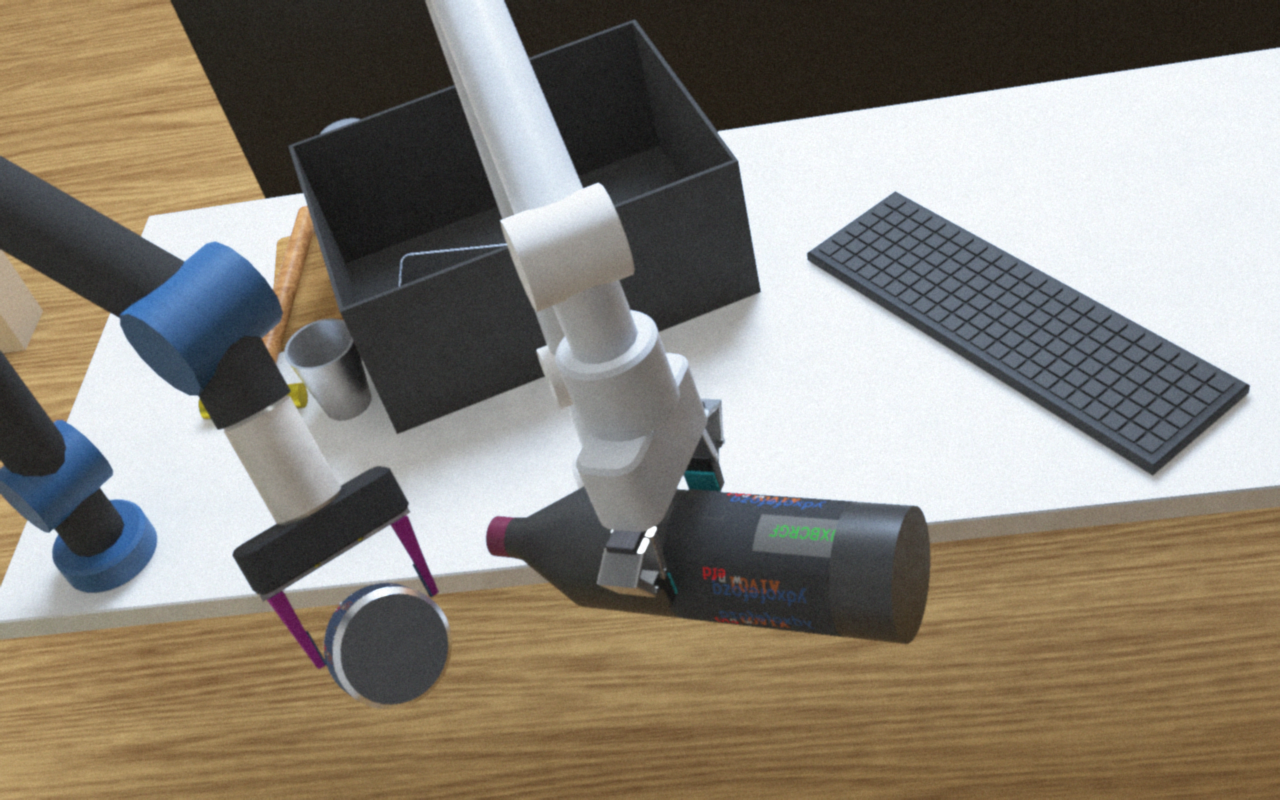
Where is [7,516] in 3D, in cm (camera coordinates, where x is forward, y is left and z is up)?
(256.6, 114.9, -21.2)

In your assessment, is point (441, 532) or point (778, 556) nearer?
point (778, 556)

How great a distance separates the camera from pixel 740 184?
4.463ft

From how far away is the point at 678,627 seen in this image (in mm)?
2120

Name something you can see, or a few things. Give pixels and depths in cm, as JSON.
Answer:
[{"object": "bottle", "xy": [748, 561], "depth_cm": 89.9}, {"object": "keyboard", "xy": [1031, 331], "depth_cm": 132.8}]

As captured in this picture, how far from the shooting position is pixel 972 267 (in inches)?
55.23

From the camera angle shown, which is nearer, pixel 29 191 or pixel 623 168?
pixel 29 191

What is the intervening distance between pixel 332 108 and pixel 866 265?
3.159 ft

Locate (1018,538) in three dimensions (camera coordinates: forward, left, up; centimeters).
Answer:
(211.4, -56.7, -20.7)

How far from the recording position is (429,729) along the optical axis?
2.08 m

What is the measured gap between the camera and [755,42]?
1.97m

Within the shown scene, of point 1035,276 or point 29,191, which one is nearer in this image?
point 29,191

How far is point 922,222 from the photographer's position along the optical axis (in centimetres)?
146.3

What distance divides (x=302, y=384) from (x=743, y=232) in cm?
48.3

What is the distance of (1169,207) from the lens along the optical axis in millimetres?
1433

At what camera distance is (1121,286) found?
1.37m

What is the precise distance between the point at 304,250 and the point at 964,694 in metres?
1.07

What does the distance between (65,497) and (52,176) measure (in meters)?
2.33
